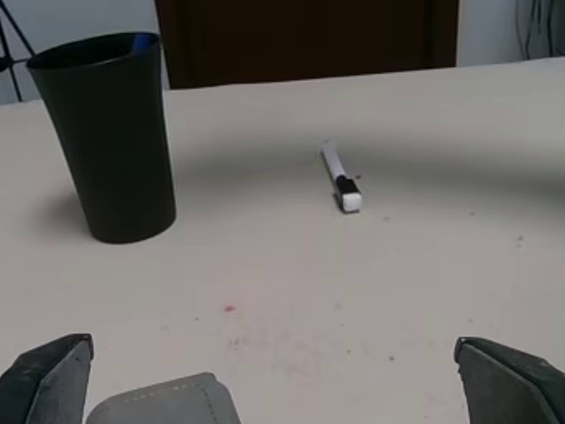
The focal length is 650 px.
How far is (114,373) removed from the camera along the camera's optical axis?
0.29 m

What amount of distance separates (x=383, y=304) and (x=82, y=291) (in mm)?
168

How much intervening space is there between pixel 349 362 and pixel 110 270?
0.545 feet

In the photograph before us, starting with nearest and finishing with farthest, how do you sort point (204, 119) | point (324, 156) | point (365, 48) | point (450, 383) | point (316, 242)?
1. point (450, 383)
2. point (316, 242)
3. point (324, 156)
4. point (204, 119)
5. point (365, 48)

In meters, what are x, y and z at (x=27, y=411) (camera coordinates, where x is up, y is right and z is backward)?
(-0.028, -0.035, -0.084)

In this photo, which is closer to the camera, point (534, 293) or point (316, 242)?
point (534, 293)

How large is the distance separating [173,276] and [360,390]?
0.461 feet

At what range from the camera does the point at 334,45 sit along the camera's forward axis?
2.16 metres

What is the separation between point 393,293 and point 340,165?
0.521 ft

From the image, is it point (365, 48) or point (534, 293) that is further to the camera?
point (365, 48)

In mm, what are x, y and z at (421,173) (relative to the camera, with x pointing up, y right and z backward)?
(25, 93, -453)

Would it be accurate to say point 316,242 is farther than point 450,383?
Yes

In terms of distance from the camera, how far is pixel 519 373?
10.0 cm

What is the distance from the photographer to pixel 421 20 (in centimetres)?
209.1

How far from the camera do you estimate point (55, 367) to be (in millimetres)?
97

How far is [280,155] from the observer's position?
20.23 inches

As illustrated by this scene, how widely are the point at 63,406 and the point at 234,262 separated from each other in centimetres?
27.6

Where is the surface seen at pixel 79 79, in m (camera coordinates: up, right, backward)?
(0.071, -0.109, -0.349)

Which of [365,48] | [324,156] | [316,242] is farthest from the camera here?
[365,48]

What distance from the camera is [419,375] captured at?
273mm

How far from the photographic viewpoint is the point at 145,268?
0.38 metres

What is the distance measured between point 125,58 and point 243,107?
0.922 ft

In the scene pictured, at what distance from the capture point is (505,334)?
29.3cm
